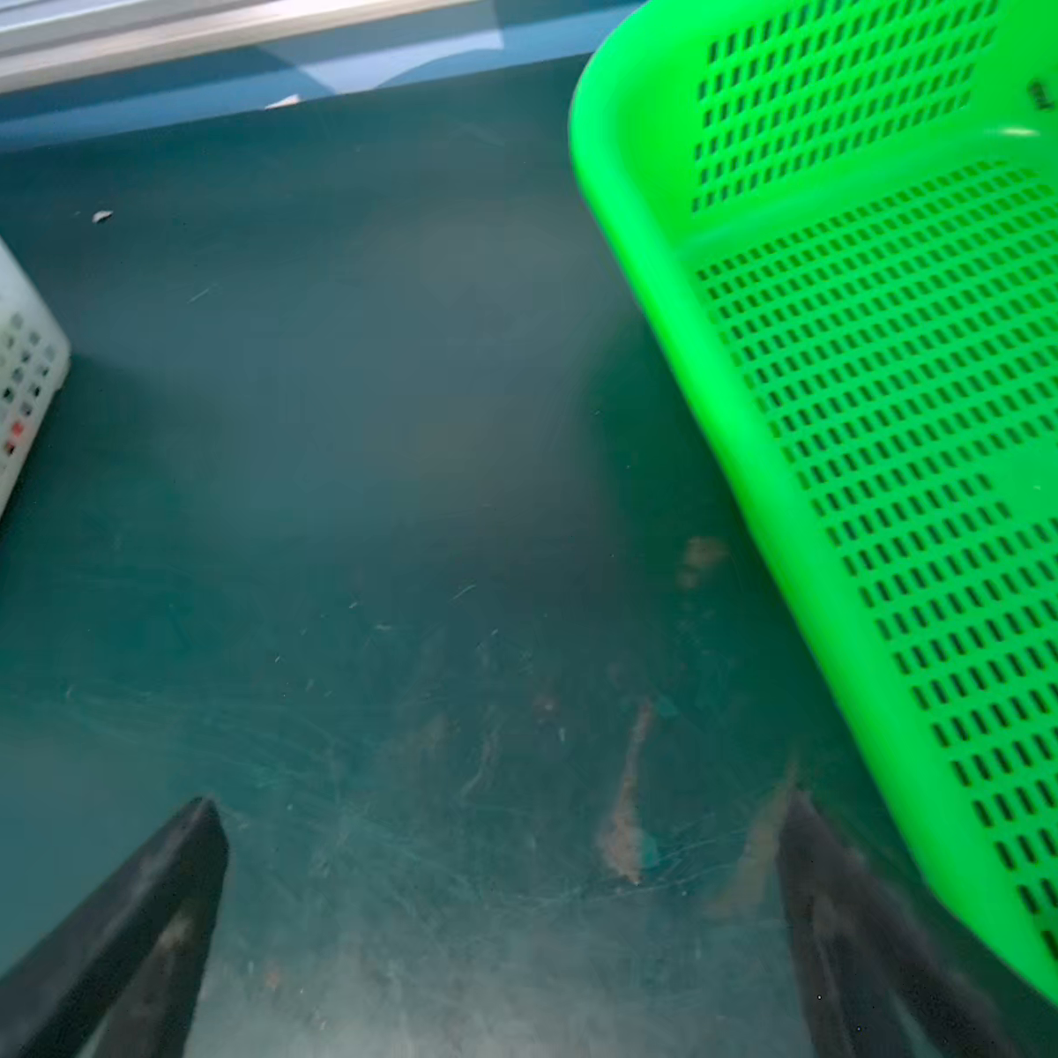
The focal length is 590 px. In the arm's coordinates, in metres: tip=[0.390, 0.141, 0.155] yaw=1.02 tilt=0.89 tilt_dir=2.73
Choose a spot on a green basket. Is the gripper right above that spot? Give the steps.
Green basket: pixel (1003, 459)
Where the gripper would land: (538, 790)
Gap right in the image ~ 0.184 m
Gap up in the image ~ 0.107 m
Image right, in the arm's axes = (cos(yaw), sin(yaw)) = (cos(1.02), sin(1.02)) = (0.523, 0.852)
Image up, in the arm's axes = (-sin(yaw), cos(yaw)) = (-0.852, 0.523)
Move = gap right * image right + gap up * image up = 0.184 * (0.523, 0.852) + 0.107 * (-0.852, 0.523) = (0.005, 0.213) m
Target = tip + move = (0.390, 0.141) + (0.005, 0.213) = (0.395, 0.354) m
Length of the move = sqrt(0.005**2 + 0.213**2) = 0.213 m
Lined up (within 0.02 m)? 0.213 >= 0.02, so no
